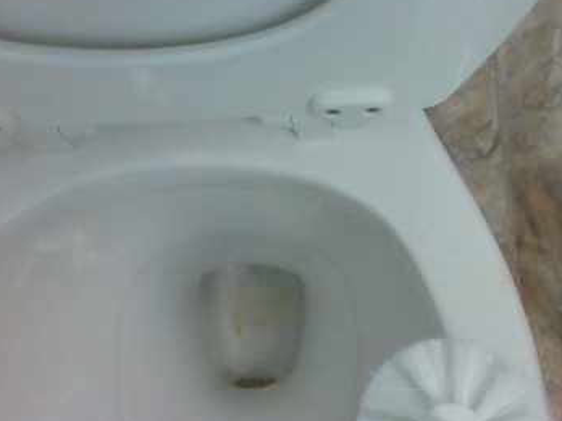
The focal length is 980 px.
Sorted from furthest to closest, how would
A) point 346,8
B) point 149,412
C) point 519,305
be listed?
point 149,412 > point 519,305 > point 346,8

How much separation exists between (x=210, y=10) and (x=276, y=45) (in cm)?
3.3

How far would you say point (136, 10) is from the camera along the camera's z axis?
0.391 meters

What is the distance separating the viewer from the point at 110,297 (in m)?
0.653

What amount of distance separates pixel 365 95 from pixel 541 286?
1.494ft

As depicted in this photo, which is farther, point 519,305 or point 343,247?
point 343,247

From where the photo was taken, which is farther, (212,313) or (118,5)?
(212,313)

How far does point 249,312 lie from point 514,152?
288 millimetres

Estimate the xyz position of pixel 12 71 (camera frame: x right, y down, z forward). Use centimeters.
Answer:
(-11.4, -5.9, 42.1)

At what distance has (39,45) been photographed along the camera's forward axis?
1.361 feet

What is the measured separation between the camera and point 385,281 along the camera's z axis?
22.13 inches

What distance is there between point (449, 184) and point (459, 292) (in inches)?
2.21

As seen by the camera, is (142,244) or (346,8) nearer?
(346,8)

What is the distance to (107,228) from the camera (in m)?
0.589

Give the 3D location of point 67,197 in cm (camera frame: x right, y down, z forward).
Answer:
(-11.3, -0.7, 52.6)

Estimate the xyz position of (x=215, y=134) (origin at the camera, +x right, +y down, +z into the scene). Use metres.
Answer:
(-0.034, -0.039, 0.506)

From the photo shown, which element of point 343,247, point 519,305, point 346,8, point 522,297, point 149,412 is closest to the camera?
point 346,8

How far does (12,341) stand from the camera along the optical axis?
0.593 meters

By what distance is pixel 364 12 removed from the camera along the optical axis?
38.5 centimetres

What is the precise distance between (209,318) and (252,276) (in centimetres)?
4.7

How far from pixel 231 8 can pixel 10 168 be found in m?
0.191

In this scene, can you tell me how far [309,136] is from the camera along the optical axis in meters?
0.503

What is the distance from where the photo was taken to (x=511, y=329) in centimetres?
47.9
